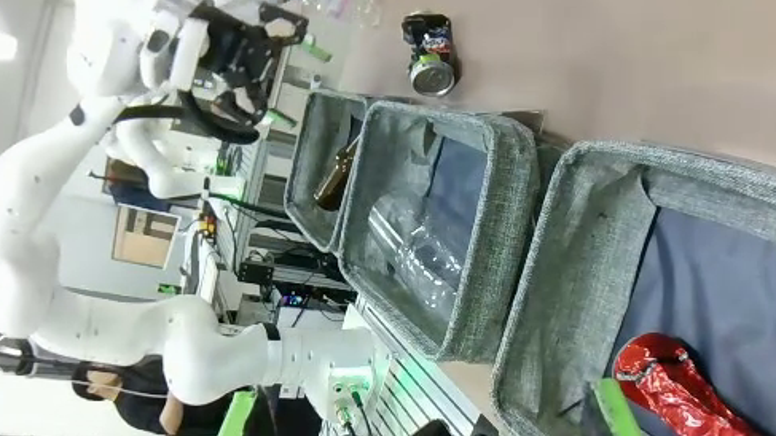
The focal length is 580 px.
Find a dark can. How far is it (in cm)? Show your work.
Location: (434, 72)
Edge pixels: (411, 57), (455, 50)
Size in pixels = √((455 - 411)² + (57 - 50)²) = 45 px
Real size ≈ 5.8 cm
Distance = focal length × real size / size in pixels = 580 × 5.8 / 45 = 74.8 cm
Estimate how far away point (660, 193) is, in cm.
40.4
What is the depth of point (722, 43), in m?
0.38
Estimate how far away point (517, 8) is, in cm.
62.5
